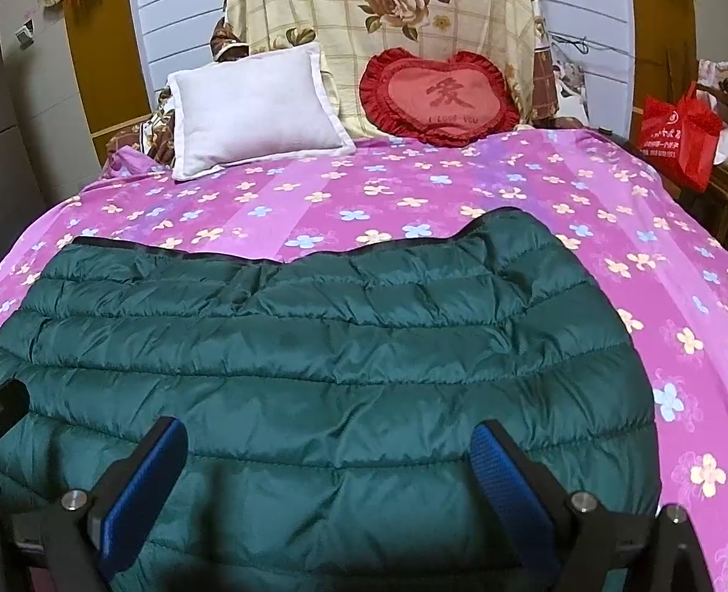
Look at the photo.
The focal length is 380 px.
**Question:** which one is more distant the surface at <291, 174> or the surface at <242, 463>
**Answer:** The surface at <291, 174>.

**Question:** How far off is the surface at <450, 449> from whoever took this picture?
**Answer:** 13.6 cm.

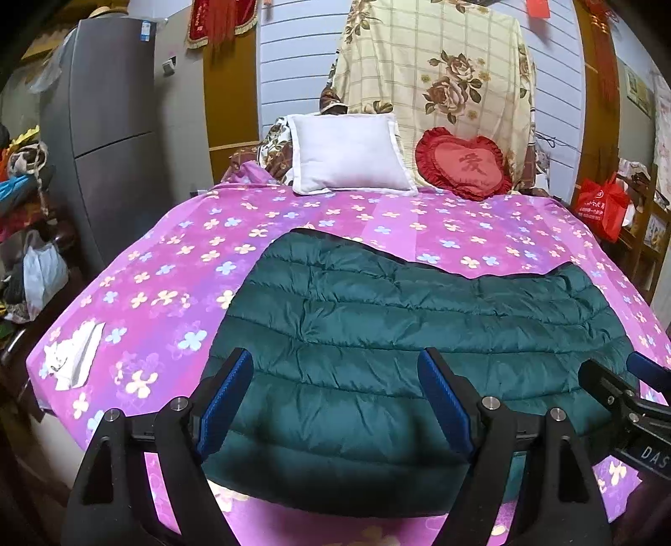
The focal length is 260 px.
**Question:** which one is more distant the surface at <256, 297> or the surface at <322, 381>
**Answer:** The surface at <256, 297>.

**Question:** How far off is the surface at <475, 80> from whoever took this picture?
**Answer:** 71.5 cm.

